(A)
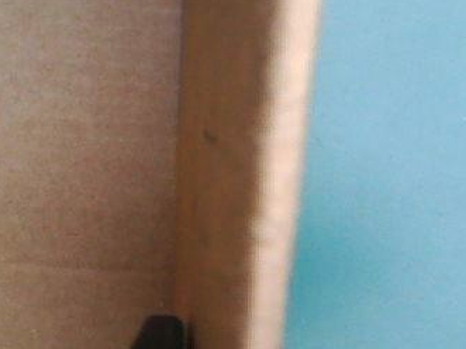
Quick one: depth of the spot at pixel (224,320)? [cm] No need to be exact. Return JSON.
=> {"answer_cm": 8}
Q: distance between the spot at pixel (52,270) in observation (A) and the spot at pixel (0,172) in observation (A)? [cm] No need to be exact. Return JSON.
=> {"answer_cm": 3}
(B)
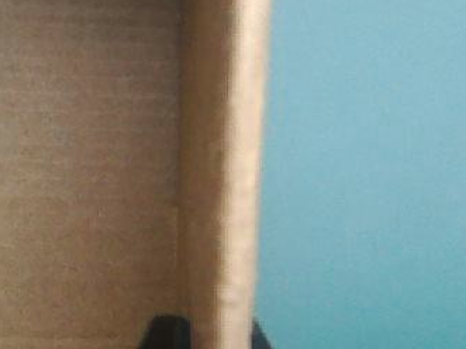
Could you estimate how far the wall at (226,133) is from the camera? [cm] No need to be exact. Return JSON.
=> {"answer_cm": 8}
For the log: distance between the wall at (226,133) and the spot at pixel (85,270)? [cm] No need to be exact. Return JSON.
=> {"answer_cm": 10}
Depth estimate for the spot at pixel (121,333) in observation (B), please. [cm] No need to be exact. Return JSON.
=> {"answer_cm": 18}
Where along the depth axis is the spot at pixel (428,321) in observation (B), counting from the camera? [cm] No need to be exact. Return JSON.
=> {"answer_cm": 19}
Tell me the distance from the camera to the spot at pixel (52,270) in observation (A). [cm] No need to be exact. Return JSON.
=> {"answer_cm": 17}
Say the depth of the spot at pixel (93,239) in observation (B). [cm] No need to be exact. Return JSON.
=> {"answer_cm": 18}
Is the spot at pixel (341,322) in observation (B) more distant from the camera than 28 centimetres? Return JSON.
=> {"answer": false}
